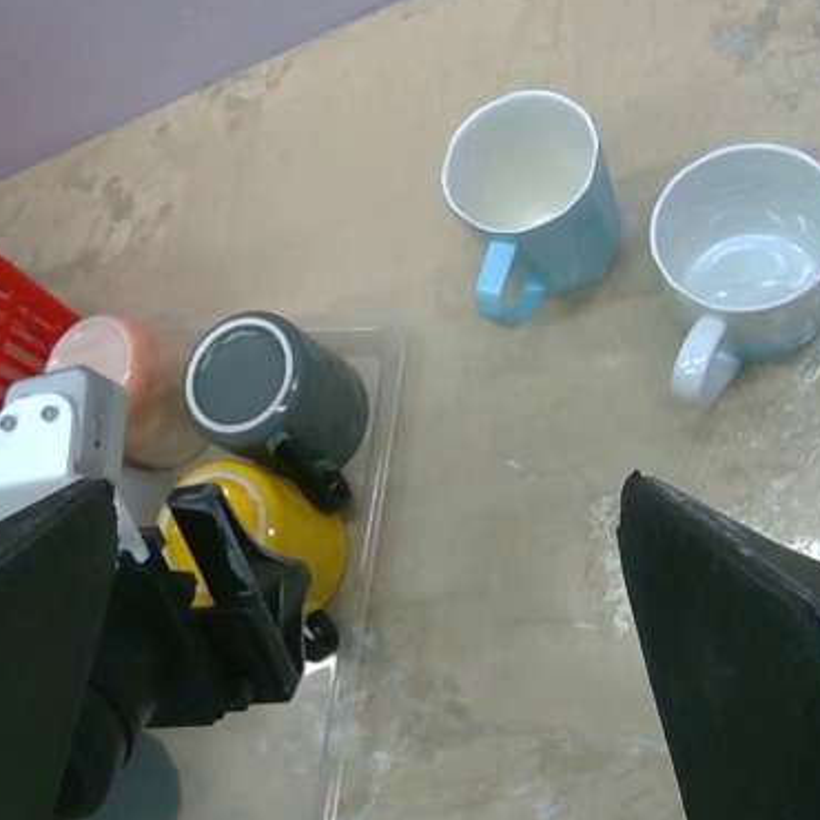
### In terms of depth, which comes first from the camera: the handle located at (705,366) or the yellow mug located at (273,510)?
The handle.

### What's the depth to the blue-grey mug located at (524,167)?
0.474 metres.

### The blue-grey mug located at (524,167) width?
0.075 metres.

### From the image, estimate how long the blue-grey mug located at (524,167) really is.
0.116 metres.

